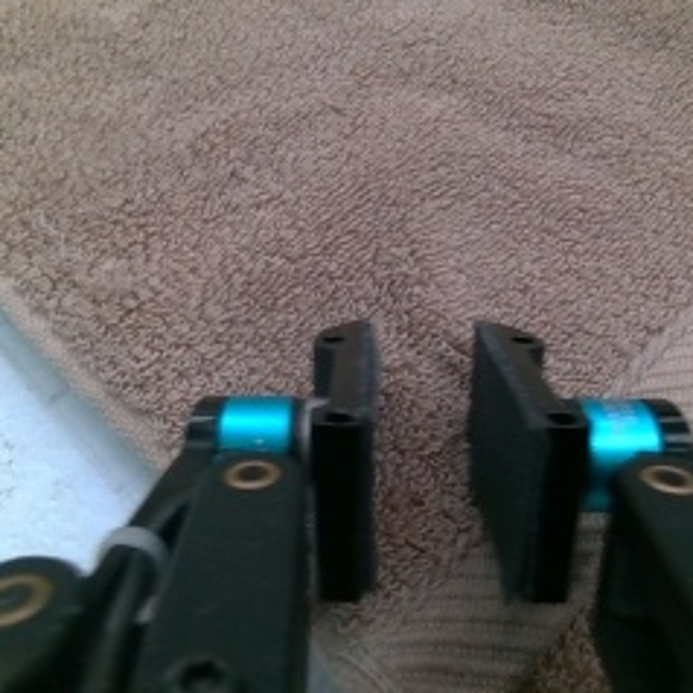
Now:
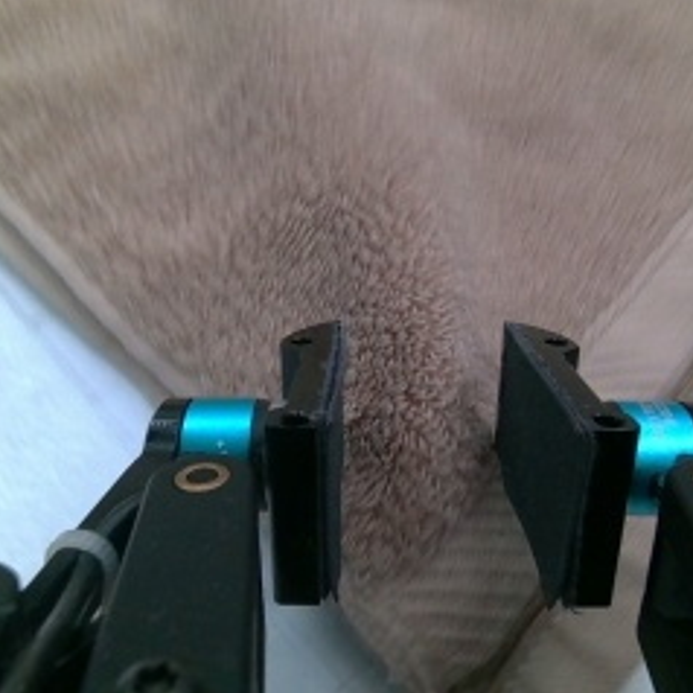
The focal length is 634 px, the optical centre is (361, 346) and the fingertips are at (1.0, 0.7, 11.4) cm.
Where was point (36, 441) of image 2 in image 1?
[56, 541]
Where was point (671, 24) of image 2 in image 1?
out of view
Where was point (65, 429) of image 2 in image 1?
[89, 527]
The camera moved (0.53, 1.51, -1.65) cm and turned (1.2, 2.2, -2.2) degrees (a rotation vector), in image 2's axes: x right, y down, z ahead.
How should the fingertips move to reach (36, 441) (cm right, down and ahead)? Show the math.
Match in image 1: (56, 541)
Lens distortion: small
With the camera's turn undone = (56, 541) rotated by (-1.2, -2.2, 2.2) degrees = (16, 547)
Disparity in y = 547 - 441 = 106 px
Pixels from centre = 547 - 346 = 201 px
Depth = (focal length * move down - pixels from centre * move ahead) / disparity = (634 * 1.51 - 201 * (-1.65)) / 106 = (957.34 - (-331.65)) / 106 = 1288.99 / 106 = 12.2 cm
Right of the camera = (x - centre x) * depth / focal length = (36 - 361) * 12.2 / 634 = -6.3 cm
Down from the camera = (y - centre y) * depth / focal length = (441 - 346) * 12.2 / 634 = 1.8 cm
Offset = (right, down, depth) - fingertips = (-6.3, 1.8, 12.2) - (1.0, 0.7, 11.4) = (-7.3, 1.1, 0.8) cm
If I closed now, would that point be between the fingertips? no
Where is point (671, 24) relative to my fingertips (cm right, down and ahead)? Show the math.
Match in image 1: out of view, so can't triangulate
Depth ≈ 19.2 cm
Right of the camera ≈ 9.5 cm
Down from the camera ≈ -9.9 cm
Offset = (right, down, depth) - fingertips = (9.5, -9.9, 19.2) - (1.0, 0.7, 11.4) = (8.5, -10.6, 7.8) cm
If I closed now, would that point be between the fingertips? no
